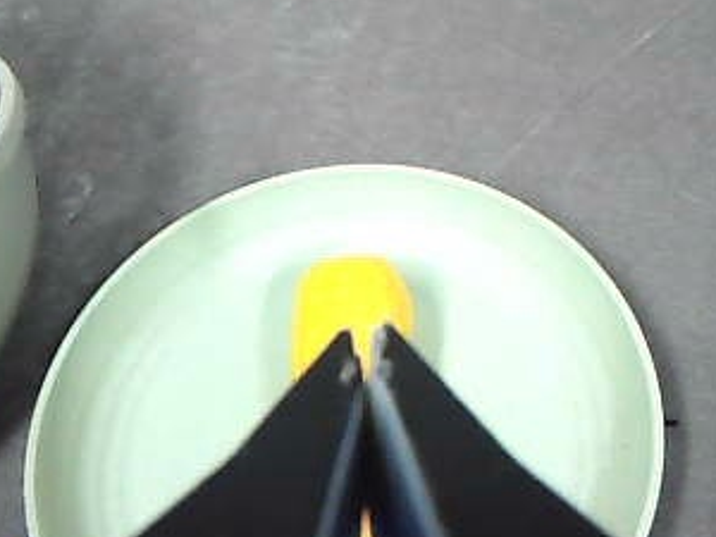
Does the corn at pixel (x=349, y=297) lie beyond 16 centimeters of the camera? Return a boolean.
true

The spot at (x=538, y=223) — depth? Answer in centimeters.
37.6 centimeters

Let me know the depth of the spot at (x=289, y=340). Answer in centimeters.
38.7 centimeters

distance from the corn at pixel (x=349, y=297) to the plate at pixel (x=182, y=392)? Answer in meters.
0.073 meters

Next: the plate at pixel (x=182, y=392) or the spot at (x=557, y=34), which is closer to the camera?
the plate at pixel (x=182, y=392)

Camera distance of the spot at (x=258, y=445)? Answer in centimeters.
10.0 centimeters

